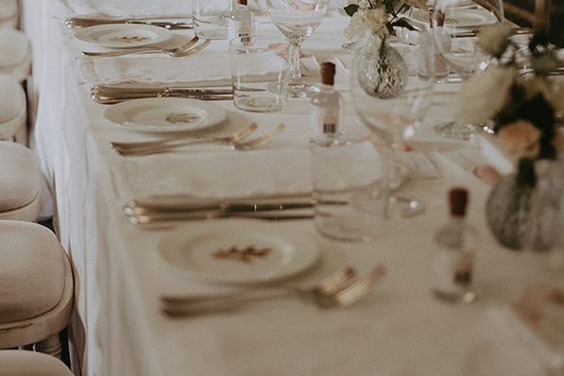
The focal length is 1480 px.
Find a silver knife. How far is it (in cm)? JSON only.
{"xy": [214, 205], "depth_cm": 170.9}
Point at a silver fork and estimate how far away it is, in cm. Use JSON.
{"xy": [312, 295], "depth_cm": 153.0}
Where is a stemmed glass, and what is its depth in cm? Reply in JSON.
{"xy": [392, 110], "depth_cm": 167.2}
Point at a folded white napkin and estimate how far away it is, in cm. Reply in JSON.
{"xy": [133, 6], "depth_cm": 264.1}
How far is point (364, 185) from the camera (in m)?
1.755
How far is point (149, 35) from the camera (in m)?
2.406
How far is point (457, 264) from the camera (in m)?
1.541
